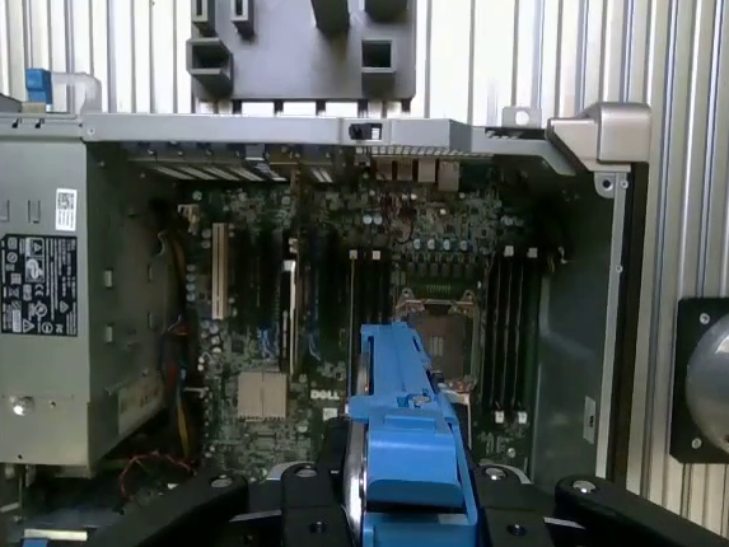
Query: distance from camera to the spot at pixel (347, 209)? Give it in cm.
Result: 45.1
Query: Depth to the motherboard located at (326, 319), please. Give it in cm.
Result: 45.7
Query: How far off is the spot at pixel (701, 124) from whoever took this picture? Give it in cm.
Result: 46.3
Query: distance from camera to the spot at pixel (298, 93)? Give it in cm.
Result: 45.9
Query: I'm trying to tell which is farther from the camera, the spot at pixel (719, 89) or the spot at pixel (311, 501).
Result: spot at pixel (719, 89)
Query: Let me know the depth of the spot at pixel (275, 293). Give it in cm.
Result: 45.6
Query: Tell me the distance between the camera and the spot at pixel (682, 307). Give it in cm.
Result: 47.2
